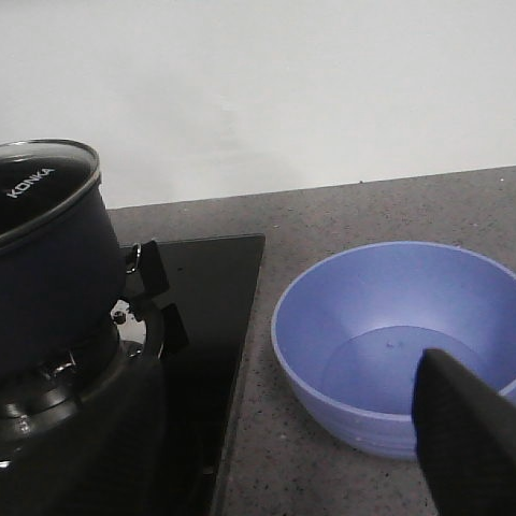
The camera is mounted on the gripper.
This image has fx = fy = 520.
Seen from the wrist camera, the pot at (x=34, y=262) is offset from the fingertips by 14cm to the left.
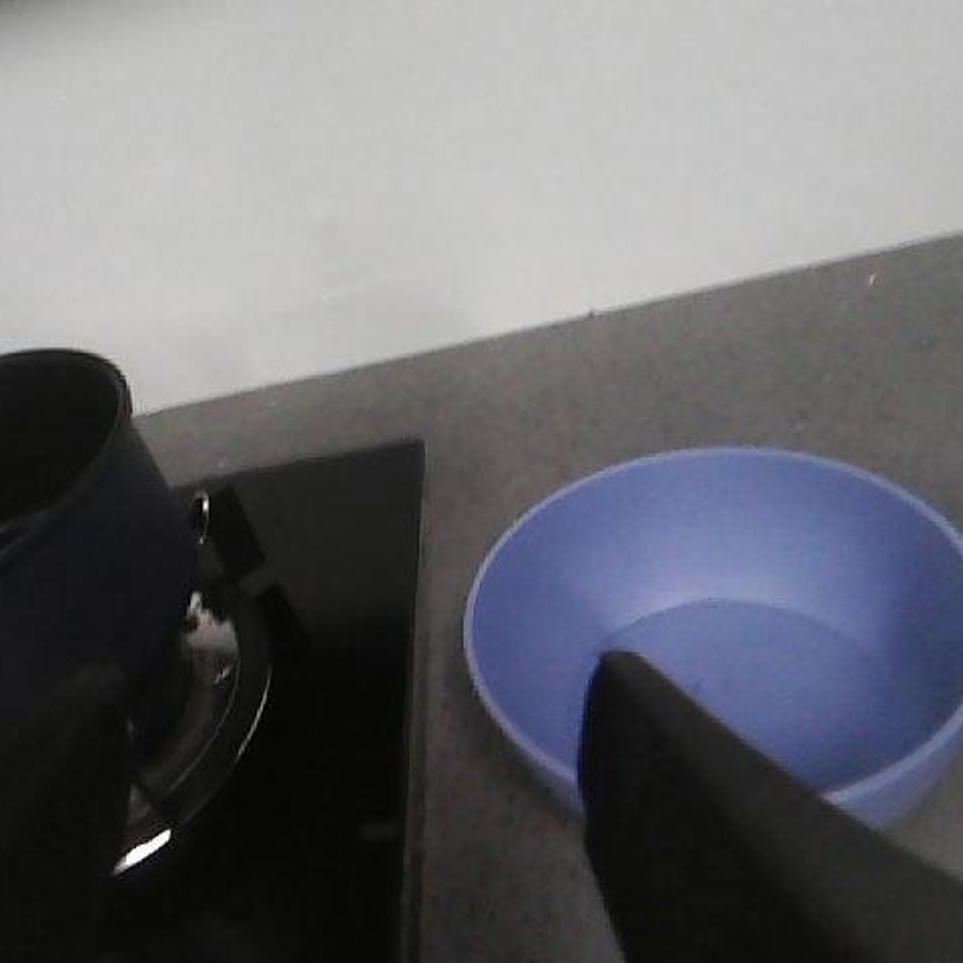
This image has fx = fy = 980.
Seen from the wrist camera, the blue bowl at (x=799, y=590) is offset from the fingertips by 16cm to the right.
